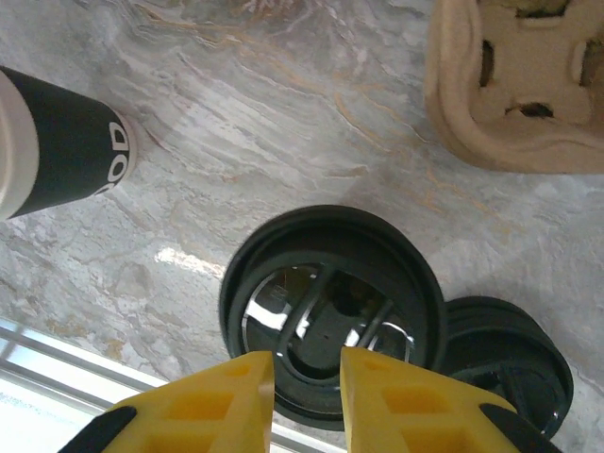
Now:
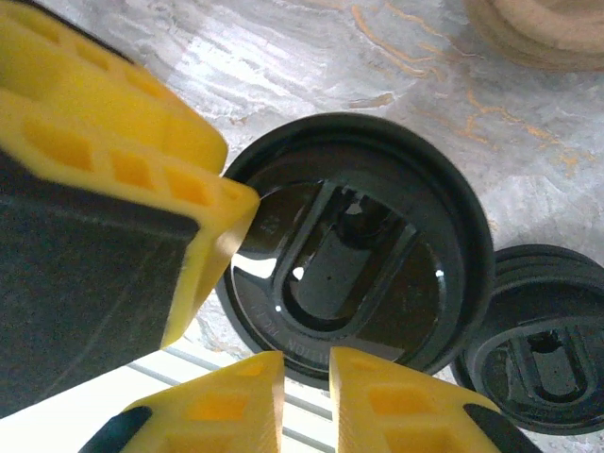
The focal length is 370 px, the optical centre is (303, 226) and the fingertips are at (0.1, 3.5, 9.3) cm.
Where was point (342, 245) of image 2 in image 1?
[337, 312]
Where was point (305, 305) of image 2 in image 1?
[305, 358]
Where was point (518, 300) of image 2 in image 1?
[468, 346]
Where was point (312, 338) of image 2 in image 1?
[309, 384]
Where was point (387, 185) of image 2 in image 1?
[373, 271]
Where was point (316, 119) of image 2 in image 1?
[315, 211]
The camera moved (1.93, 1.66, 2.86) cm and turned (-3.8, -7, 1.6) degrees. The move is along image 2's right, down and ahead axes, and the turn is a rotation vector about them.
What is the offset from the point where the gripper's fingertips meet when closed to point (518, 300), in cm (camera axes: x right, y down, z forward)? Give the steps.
Match in image 1: (468, 346)
Lens distortion: small
With the camera's turn undone = (468, 346) rotated by (3.8, 7, -1.6) degrees = (525, 321)
Disparity in y = 321 - 300 = 21 px
Pixels from centre = 321 - 226 = 95 px
Depth = (focal length * move down - pixels from centre * move ahead) / disparity = (370 * 1.66 - 95 * 2.86) / 21 = (614.2 - 271.7) / 21 = 342.5 / 21 = 16.3 cm
Right of the camera = (x - centre x) * depth / focal length = (518 - 303) * 16.3 / 370 = 9.5 cm
Down from the camera = (y - centre y) * depth / focal length = (300 - 226) * 16.3 / 370 = 3.3 cm
Offset = (right, down, depth) - fingertips = (9.5, 3.3, 16.3) - (0.1, 3.5, 9.3) = (9.4, -0.2, 7.0) cm
Between the fingers? no
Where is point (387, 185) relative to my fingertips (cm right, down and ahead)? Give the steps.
Match in image 1: (373, 271)
Lens distortion: small
With the camera's turn undone = (373, 271) rotated by (3.8, 7, -1.6) degrees = (422, 245)
Disparity in y = 245 - 185 = 60 px
Pixels from centre = 245 - 226 = 19 px
Depth = (focal length * move down - pixels from centre * move ahead) / disparity = (370 * 1.66 - 19 * 2.86) / 60 = (614.2 - 54.34) / 60 = 559.86 / 60 = 9.3 cm
Right of the camera = (x - centre x) * depth / focal length = (387 - 303) * 9.3 / 370 = 2.1 cm
Down from the camera = (y - centre y) * depth / focal length = (185 - 226) * 9.3 / 370 = -1.0 cm
Offset = (right, down, depth) - fingertips = (2.1, -1.0, 9.3) - (0.1, 3.5, 9.3) = (2.0, -4.5, 0.0) cm
Between the fingers? no
